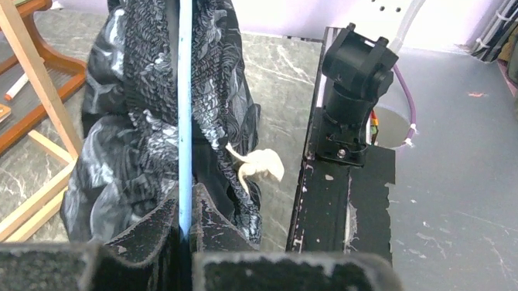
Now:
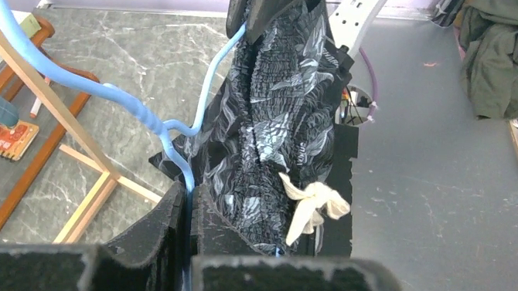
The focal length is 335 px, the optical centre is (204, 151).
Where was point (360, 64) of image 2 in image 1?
[393, 87]
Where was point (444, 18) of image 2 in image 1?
[487, 52]
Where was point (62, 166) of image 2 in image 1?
[26, 156]
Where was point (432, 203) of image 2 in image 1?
[501, 250]
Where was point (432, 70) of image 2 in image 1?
[478, 101]
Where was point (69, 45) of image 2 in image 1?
[70, 41]
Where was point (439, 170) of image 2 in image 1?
[504, 210]
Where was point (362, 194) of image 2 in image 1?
[403, 227]
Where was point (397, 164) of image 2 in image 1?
[446, 196]
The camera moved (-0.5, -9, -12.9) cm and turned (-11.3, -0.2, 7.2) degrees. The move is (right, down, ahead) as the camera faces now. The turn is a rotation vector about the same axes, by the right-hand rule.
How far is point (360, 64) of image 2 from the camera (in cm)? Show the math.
Same point in image 1: (393, 87)
Lens distortion: small
Without the rotation = (393, 87) rotated by (11.3, 0.2, -7.2) degrees = (393, -11)
Disparity in y = -11 - 64 = -75 px
Pixels from centre = -11 - 151 = -162 px
Depth = (focal length · move down - pixels from centre · move ahead) / disparity = (335 · (-9) - (-162) · (-12.9)) / (-75) = (-3015 - 2089.8) / (-75) = -5104.8 / (-75) = 68.1 cm
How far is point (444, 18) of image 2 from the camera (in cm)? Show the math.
Same point in image 1: (487, 52)
Lens distortion: small
Without the rotation = (487, 52) rotated by (11.3, 0.2, -7.2) degrees = (496, -66)
Disparity in y = -66 - 18 = -84 px
Pixels from centre = -66 - 151 = -217 px
Depth = (focal length · move down - pixels from centre · move ahead) / disparity = (335 · (-9) - (-217) · (-12.9)) / (-84) = (-3015 - 2799.3) / (-84) = -5814.3 / (-84) = 69.2 cm
